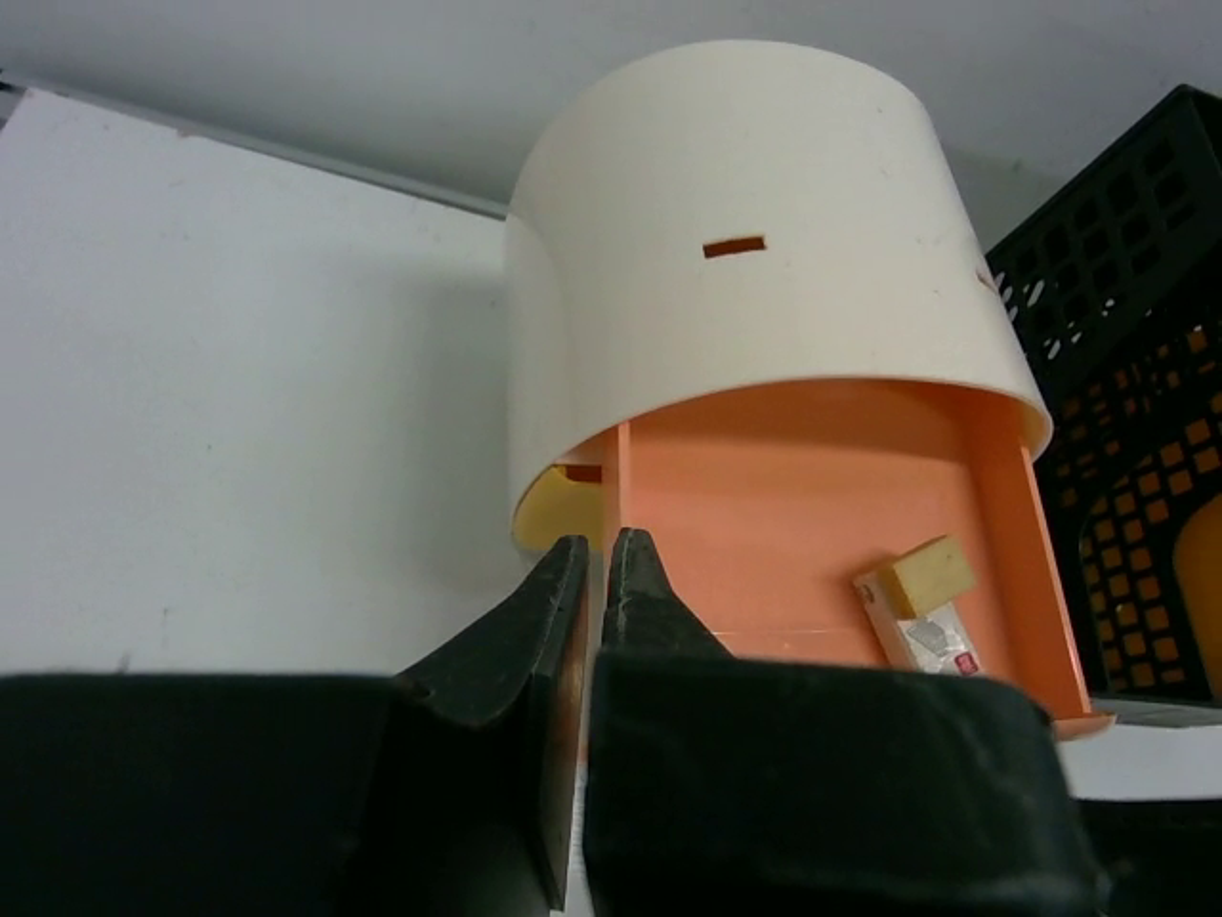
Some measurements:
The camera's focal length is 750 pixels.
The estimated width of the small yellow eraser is 2.2 centimeters.
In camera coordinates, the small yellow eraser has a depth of 27.6 centimeters.
